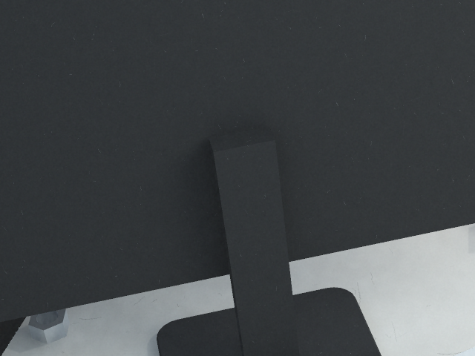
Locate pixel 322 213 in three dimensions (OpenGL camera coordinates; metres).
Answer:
(0.081, -0.034, -1.005)

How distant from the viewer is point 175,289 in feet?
3.977

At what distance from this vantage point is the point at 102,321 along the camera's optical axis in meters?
1.180

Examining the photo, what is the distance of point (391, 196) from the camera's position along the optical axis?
3.313 feet

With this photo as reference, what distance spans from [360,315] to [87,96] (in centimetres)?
40.5

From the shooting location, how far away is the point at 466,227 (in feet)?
4.090

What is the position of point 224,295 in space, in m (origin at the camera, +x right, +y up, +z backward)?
(-0.015, -0.133, -1.193)

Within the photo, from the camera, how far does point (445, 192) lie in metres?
1.019

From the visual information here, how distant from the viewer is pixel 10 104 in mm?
887

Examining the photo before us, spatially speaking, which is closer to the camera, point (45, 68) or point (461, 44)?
point (45, 68)

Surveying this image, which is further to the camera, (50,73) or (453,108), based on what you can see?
(453,108)

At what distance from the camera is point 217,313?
115.3cm

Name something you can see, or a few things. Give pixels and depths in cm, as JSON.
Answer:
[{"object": "nut", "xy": [49, 325], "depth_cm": 115.2}]

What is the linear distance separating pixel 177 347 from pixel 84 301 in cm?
14.7

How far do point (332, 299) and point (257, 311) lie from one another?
15.7cm

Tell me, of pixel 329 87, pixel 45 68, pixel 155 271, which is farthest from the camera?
pixel 155 271

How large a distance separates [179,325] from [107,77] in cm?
35.5

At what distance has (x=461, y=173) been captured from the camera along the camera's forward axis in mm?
1011
